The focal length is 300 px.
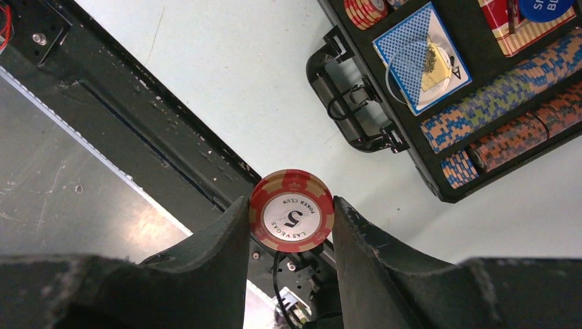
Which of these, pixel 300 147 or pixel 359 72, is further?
pixel 300 147

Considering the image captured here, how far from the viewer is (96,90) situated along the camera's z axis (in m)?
0.39

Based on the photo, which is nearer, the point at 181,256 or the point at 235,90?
the point at 181,256

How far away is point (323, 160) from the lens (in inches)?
15.71

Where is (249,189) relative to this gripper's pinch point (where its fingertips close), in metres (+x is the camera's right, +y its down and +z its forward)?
(-0.061, 0.016, 0.265)

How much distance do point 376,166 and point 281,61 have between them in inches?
7.25

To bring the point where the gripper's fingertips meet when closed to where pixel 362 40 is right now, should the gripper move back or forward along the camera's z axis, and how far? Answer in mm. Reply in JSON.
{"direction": "forward", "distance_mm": 156}

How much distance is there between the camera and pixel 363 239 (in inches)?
3.46

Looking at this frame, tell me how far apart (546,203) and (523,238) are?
0.192ft

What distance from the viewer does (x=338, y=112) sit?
0.36 metres

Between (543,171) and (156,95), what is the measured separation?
0.52m

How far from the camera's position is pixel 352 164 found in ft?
1.30

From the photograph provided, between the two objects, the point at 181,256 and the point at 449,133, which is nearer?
the point at 181,256

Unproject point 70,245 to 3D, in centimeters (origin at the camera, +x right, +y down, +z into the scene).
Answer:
(-34.6, 12.3, 45.3)

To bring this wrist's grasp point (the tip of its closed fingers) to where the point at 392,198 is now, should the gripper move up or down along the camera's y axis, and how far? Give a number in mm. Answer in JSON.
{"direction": "down", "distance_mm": 28}

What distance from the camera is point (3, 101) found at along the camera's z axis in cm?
39.5

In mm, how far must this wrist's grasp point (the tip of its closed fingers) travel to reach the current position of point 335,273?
60

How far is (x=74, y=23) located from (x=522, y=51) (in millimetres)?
515

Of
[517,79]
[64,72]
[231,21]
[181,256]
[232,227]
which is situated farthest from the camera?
[64,72]

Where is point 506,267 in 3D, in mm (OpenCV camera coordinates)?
(24, 12, 33)

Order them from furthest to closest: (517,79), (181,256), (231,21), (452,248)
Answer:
(452,248)
(231,21)
(517,79)
(181,256)

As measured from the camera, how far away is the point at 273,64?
1.207ft

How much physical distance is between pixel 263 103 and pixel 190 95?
9.6 centimetres

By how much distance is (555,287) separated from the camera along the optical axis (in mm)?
32

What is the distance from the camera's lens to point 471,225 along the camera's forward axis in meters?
0.41

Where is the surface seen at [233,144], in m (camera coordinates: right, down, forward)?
(-0.081, -0.029, 0.398)
